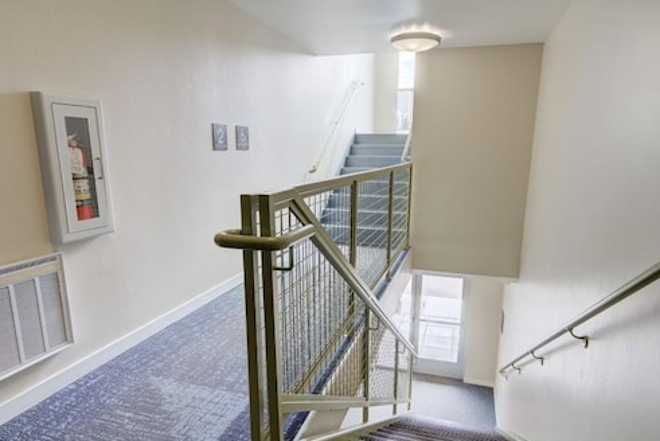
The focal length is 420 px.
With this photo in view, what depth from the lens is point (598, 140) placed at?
2170mm

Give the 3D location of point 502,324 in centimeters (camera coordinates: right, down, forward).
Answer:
(253, 153, 600)

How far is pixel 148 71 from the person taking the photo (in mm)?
2690

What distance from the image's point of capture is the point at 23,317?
6.53ft

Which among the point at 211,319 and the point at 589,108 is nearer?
the point at 589,108

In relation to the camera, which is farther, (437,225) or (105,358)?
(437,225)

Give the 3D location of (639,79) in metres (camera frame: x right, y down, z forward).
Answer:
(1.26, -0.57, 1.70)

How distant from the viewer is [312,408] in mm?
1774

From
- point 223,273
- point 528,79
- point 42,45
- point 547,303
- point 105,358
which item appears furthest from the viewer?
point 528,79

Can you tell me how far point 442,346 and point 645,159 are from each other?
5.88 m

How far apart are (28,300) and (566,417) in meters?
2.86

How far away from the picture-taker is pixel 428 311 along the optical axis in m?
7.05

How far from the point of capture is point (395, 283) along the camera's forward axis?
4.33 m

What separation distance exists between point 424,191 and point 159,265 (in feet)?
10.5

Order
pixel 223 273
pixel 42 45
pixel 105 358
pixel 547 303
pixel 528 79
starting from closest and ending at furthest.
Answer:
pixel 42 45 < pixel 105 358 < pixel 547 303 < pixel 223 273 < pixel 528 79

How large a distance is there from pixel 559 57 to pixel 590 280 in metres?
2.20

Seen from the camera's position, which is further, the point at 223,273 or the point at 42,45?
the point at 223,273

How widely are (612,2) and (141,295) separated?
125 inches

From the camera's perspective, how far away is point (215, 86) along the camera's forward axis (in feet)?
11.0

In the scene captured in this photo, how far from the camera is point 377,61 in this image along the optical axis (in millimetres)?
8484

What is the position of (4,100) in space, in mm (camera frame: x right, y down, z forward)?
(-1427, -524, 1894)

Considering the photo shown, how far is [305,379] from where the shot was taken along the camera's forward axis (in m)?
1.88

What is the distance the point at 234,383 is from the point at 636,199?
6.87ft
